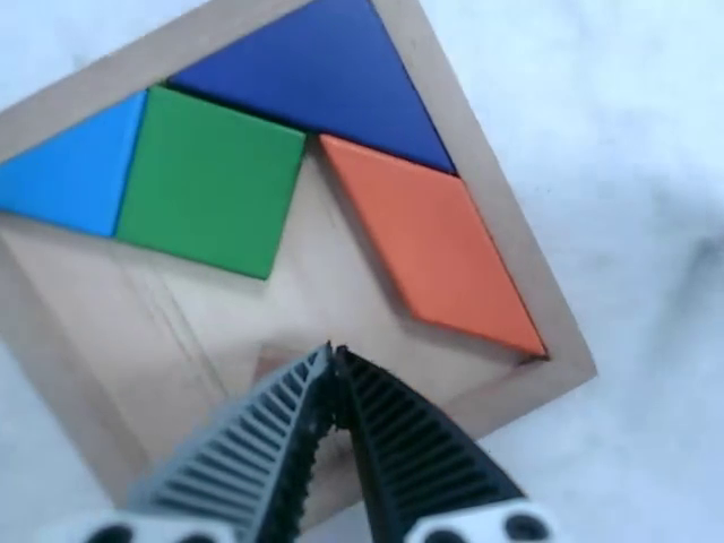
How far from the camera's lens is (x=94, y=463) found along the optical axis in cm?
12.3

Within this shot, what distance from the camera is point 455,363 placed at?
0.433 feet

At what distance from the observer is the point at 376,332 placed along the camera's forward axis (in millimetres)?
129

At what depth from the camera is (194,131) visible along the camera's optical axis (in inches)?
4.38

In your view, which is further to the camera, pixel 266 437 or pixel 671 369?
pixel 671 369

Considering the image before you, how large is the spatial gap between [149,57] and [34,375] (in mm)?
77

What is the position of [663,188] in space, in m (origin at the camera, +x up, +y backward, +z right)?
(0.022, -0.132, 0.078)

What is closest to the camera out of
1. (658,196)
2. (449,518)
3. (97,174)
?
(449,518)

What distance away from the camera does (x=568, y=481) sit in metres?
0.142

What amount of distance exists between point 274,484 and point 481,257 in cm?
6.8

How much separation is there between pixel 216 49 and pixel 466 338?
0.090m

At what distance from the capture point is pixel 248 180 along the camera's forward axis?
0.113 m

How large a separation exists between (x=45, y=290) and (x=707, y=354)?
17.1cm

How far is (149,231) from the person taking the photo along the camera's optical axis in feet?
0.373

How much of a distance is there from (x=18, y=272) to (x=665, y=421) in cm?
17.0

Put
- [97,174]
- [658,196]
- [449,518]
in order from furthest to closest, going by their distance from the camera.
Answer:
[658,196]
[97,174]
[449,518]

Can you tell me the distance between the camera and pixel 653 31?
0.126 m

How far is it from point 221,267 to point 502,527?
77mm

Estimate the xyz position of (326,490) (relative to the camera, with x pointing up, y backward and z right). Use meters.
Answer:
(-0.055, -0.130, -0.009)

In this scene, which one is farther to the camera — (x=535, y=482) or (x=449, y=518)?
(x=535, y=482)

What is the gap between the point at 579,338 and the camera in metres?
0.127

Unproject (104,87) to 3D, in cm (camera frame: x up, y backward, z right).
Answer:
(4.0, -11.0, -5.5)

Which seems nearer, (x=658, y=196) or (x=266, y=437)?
(x=266, y=437)
